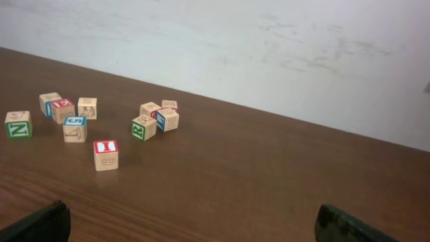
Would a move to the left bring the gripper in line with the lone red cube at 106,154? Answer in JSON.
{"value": true}

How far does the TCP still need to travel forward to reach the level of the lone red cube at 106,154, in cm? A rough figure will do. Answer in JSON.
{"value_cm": 22}

